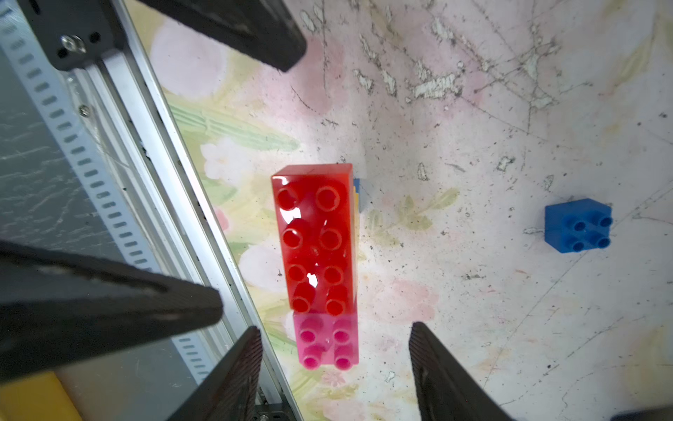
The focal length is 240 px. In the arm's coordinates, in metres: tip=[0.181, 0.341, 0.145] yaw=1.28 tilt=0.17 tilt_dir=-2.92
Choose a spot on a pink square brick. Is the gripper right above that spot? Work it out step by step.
Pink square brick: at (325, 342)
Spot straight below the gripper: (337, 315)
Error right in the picture ≈ -0.005 m
Error up in the picture ≈ -0.017 m
Picture right, in the arm's axes = (cos(yaw), sin(yaw)) = (cos(1.28), sin(1.28)) = (0.287, 0.958)
Picture up, in the arm's axes = (-sin(yaw), cos(yaw)) = (-0.958, 0.287)
Move = error right · picture right + error up · picture up = -0.005 · (0.287, 0.958) + (-0.017) · (-0.958, 0.287) = (0.015, -0.010) m
Target = tip + move = (0.181, 0.341) + (0.015, -0.010) = (0.196, 0.331) m
Length of the move = √(0.015² + (-0.010)²) = 0.018 m
Lined up (within 0.02 m)? 0.018 < 0.02, so yes
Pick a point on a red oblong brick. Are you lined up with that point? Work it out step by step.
Red oblong brick: at (314, 236)
Spot straight below the gripper: (337, 315)
Error right in the picture ≈ -0.010 m
Error up in the picture ≈ 0.036 m
Picture right, in the arm's axes = (cos(yaw), sin(yaw)) = (cos(1.28), sin(1.28)) = (0.287, 0.958)
Picture up, in the arm's axes = (-sin(yaw), cos(yaw)) = (-0.958, 0.287)
Move = error right · picture right + error up · picture up = -0.010 · (0.287, 0.958) + 0.036 · (-0.958, 0.287) = (-0.037, 0.001) m
Target = tip + move = (0.181, 0.341) + (-0.037, 0.001) = (0.144, 0.342) m
Length of the move = √((-0.037)² + 0.001²) = 0.037 m
Lined up (within 0.02 m)? 0.037 ≥ 0.02, so no
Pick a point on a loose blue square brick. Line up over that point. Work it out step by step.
Loose blue square brick: at (576, 226)
Spot straight below the gripper: (337, 315)
Error right in the picture ≈ 0.176 m
Error up in the picture ≈ 0.010 m
Picture right, in the arm's axes = (cos(yaw), sin(yaw)) = (cos(1.28), sin(1.28)) = (0.287, 0.958)
Picture up, in the arm's axes = (-sin(yaw), cos(yaw)) = (-0.958, 0.287)
Move = error right · picture right + error up · picture up = 0.176 · (0.287, 0.958) + 0.010 · (-0.958, 0.287) = (0.041, 0.171) m
Target = tip + move = (0.181, 0.341) + (0.041, 0.171) = (0.222, 0.512) m
Length of the move = √(0.041² + 0.171²) = 0.176 m
Already lined up (within 0.02 m)? 0.176 ≥ 0.02, so no
